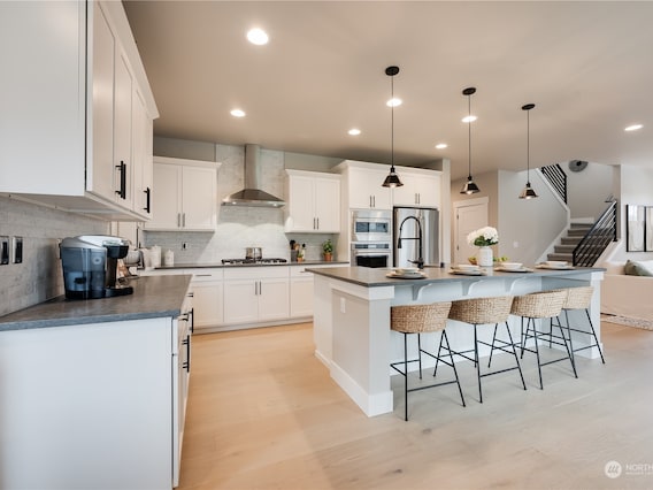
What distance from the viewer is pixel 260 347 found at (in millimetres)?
3600

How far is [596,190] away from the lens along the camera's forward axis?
26.7ft

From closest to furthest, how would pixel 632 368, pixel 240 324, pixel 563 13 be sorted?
1. pixel 563 13
2. pixel 632 368
3. pixel 240 324

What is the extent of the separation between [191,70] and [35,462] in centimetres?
288

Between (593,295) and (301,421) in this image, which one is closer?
(301,421)

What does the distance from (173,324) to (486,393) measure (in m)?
2.40

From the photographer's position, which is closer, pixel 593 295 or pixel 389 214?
pixel 593 295

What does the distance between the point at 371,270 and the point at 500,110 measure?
2.48m

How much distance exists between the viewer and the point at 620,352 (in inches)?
135

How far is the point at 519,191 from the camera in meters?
6.83

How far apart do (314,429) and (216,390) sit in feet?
3.23

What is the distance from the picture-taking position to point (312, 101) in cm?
340

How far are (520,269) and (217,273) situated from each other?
3489 millimetres

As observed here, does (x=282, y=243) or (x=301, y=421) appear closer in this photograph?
(x=301, y=421)

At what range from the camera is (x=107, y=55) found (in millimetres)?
1551

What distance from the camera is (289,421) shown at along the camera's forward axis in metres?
2.13

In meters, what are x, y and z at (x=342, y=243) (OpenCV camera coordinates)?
(0.25, -0.03, 5.08)

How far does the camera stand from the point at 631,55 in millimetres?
2594

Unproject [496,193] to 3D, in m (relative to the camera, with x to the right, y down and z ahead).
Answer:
(3.47, -1.05, 6.49)

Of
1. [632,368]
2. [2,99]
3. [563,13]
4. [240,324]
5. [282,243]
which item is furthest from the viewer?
[282,243]

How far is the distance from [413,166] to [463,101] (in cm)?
279

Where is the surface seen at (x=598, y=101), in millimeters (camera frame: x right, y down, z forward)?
(2937, -1546, 3443)

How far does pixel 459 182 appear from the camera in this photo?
7.44m
